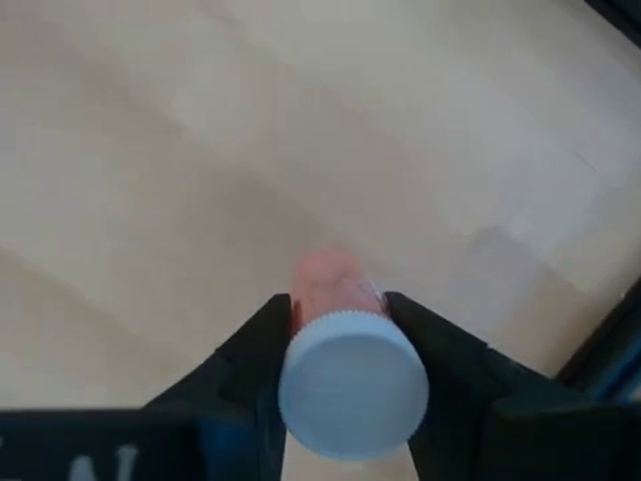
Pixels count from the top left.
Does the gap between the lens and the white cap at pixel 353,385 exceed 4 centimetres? Yes.
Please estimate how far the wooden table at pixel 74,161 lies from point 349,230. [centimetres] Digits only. 13.0
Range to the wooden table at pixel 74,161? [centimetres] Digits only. 19.1
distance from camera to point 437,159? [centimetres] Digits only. 20.1
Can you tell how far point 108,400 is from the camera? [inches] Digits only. 8.4
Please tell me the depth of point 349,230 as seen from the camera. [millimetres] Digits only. 205
